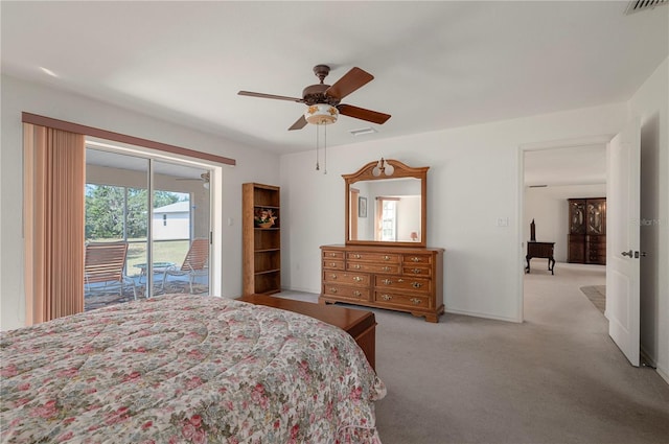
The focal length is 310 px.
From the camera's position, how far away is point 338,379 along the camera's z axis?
1310 millimetres

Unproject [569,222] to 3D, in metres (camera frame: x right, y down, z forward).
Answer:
(6.82, 0.00, 9.09)

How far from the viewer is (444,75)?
2.61 metres

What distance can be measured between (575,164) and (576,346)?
4.49 m

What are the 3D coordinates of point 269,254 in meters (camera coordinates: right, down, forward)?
(-1.12, 0.56, 5.37)

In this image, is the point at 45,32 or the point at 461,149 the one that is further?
the point at 461,149

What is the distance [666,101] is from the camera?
237cm

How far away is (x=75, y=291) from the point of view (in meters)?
2.90

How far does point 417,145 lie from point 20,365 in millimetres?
4256

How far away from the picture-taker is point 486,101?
10.4 feet

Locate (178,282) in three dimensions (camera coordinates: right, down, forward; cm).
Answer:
(-210, 82, 421)

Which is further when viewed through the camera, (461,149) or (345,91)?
(461,149)

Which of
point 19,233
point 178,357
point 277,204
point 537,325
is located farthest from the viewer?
point 277,204

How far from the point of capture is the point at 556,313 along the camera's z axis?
13.1 ft

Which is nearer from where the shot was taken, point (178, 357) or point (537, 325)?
point (178, 357)

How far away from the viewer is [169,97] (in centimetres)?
304

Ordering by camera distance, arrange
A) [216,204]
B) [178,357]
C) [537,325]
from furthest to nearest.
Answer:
[216,204], [537,325], [178,357]

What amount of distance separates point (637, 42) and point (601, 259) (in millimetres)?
8545

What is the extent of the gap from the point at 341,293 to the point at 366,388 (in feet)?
9.59

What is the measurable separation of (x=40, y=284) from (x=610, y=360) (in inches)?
193

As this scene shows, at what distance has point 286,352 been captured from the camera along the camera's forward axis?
120cm

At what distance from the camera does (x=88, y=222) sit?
3.24 meters

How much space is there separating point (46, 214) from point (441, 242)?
422 cm
